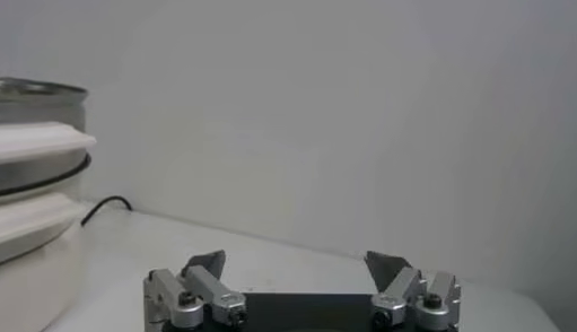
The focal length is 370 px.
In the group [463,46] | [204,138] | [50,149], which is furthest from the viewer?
[204,138]

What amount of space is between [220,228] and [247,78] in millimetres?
246

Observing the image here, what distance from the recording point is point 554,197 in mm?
484

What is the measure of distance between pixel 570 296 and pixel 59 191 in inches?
24.77

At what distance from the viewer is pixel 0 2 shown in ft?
2.160

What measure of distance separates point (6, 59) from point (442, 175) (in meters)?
0.784

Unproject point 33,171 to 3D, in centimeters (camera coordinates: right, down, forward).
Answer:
(-19.9, 0.4, 28.1)

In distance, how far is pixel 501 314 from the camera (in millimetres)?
464

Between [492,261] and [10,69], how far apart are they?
877 millimetres

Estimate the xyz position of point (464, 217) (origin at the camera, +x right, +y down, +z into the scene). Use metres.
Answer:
(0.243, 0.071, 0.515)

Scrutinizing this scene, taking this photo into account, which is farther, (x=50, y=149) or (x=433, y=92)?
(x=433, y=92)

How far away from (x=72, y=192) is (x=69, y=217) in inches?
2.23

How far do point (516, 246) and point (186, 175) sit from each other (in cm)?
49.9

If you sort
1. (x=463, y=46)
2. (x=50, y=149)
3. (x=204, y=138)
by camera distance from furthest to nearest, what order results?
(x=204, y=138) → (x=463, y=46) → (x=50, y=149)

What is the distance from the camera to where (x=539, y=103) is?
1.526ft

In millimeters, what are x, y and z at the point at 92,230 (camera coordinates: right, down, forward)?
(-297, 98, 546)

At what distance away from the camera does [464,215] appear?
51.4 centimetres

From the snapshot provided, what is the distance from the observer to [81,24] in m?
0.622

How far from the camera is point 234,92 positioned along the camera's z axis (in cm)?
56.6

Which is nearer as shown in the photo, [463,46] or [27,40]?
[463,46]

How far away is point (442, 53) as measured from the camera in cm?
48.0

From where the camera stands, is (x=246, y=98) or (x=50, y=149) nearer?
(x=50, y=149)

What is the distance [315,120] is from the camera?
1.764 ft
